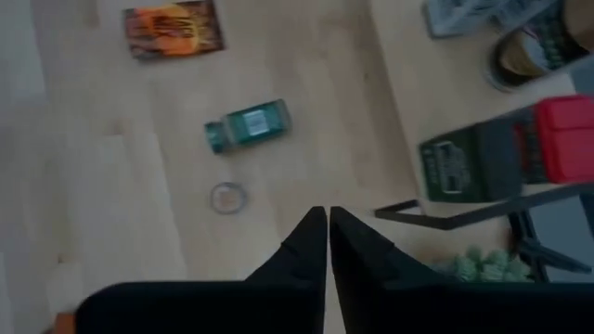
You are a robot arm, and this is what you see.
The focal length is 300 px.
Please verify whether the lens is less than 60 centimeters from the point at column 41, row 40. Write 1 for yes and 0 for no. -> 1
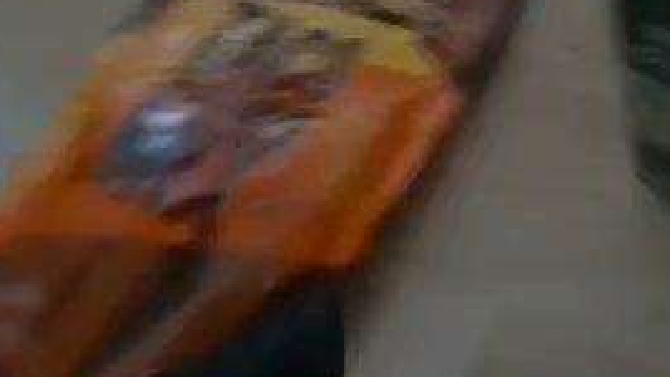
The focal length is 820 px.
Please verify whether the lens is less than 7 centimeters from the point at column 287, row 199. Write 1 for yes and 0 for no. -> 0
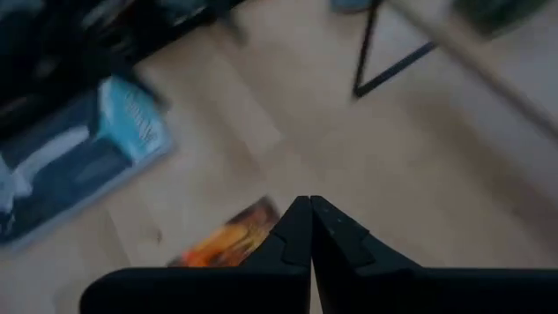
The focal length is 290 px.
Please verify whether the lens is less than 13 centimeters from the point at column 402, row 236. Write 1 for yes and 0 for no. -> 0
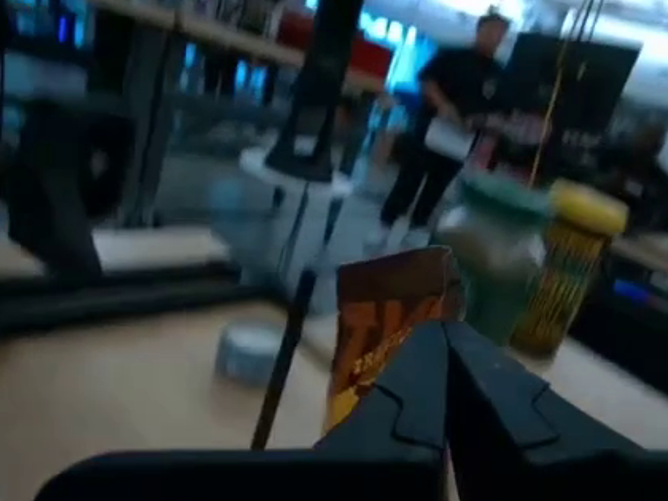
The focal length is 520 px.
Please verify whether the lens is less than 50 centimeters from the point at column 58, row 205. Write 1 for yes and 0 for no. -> 1
